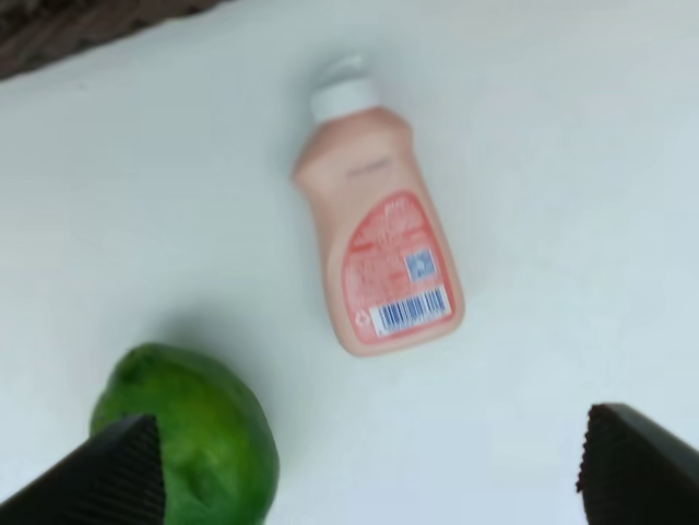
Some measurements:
Question: How far from the camera would you say the point at [96, 270] is? Give it in inches.
Answer: approx. 10.9 in

Question: Find the depth of the point at [221, 385]. Give it in inches.
Answer: approx. 9.6 in

Question: Distance of the point at [564, 174] from the lens? Give it in inches.
Answer: approx. 10.8 in

